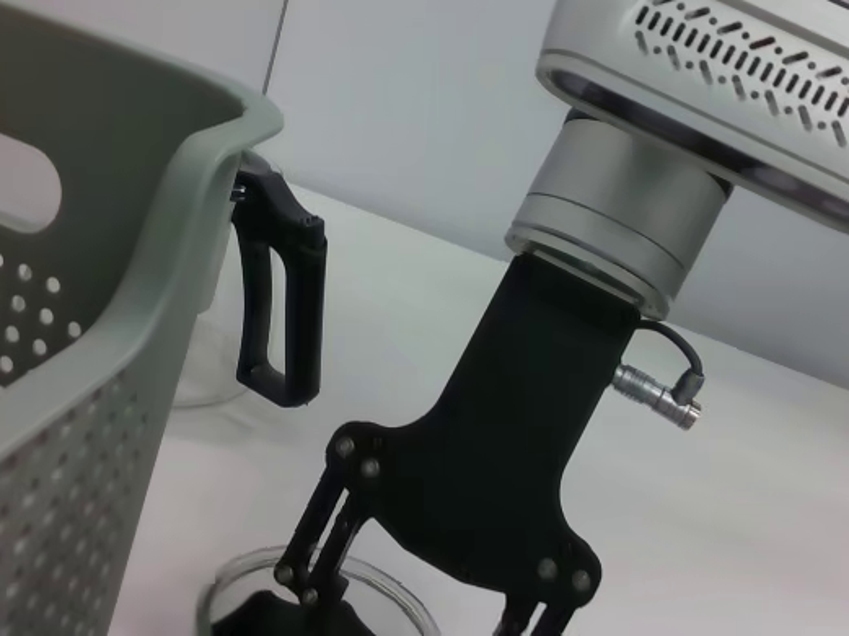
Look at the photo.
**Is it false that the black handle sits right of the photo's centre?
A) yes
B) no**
A

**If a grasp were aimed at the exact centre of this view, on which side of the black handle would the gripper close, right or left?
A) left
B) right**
B

